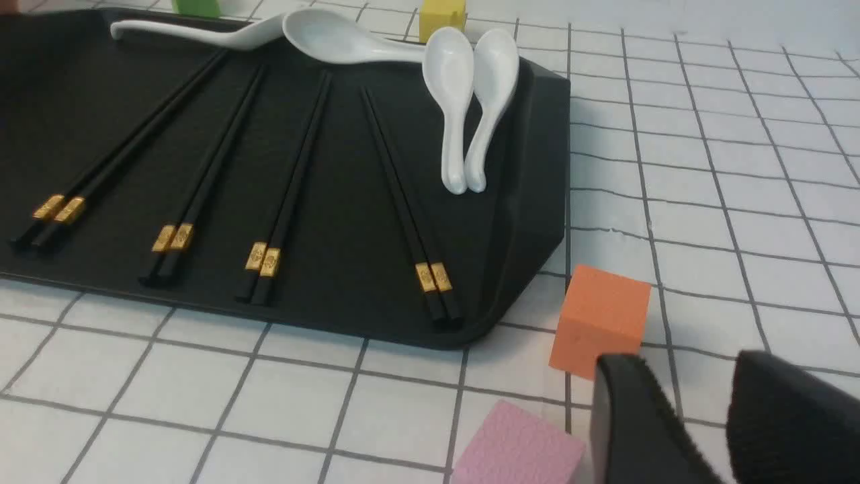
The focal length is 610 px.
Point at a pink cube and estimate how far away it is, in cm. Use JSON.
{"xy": [517, 446], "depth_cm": 23.5}
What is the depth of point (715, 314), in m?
0.319
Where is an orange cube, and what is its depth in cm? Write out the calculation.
Pixel: (597, 320)
Edges: (586, 377), (616, 274)
Apparent size = sqrt((616 - 586)^2 + (377 - 274)^2) = 107 px
Actual size: about 4.9 cm
Distance from the camera = focal length * actual size / apparent size = 610 * 4.9 / 107 = 27.9 cm
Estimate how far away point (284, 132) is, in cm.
42.7
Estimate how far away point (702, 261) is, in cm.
34.9
